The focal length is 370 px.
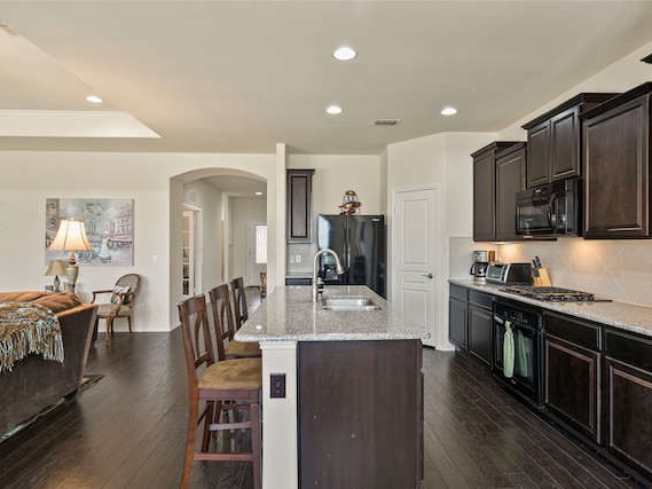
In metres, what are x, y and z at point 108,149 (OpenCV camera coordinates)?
(-3.14, -1.37, 5.43)

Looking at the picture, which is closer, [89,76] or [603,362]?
[603,362]

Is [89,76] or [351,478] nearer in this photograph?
[351,478]

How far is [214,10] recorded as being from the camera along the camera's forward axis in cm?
220

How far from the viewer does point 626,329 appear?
6.64ft

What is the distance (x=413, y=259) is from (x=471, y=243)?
0.75 m

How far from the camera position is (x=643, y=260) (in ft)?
8.46

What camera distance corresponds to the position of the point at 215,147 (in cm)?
536

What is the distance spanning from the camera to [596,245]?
3.02 m

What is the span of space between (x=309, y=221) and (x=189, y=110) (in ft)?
7.26

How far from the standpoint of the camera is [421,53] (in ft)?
8.83

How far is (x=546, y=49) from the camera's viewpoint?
2.63 m

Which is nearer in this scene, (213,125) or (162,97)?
(162,97)

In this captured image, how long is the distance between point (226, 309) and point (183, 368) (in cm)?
161

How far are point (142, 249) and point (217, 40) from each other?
400cm

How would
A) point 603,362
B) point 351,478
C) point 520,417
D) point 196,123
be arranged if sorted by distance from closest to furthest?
point 351,478 → point 603,362 → point 520,417 → point 196,123

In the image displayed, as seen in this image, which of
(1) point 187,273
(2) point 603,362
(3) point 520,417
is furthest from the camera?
(1) point 187,273

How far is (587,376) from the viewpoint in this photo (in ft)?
7.59

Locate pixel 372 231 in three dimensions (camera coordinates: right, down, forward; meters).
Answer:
(0.66, -0.18, 5.22)

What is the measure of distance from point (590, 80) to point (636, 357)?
2.35 meters

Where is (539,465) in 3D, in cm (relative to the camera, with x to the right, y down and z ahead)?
(128, 132, 222)

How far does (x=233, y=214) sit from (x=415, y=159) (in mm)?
7456

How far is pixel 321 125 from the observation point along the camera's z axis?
4333 millimetres
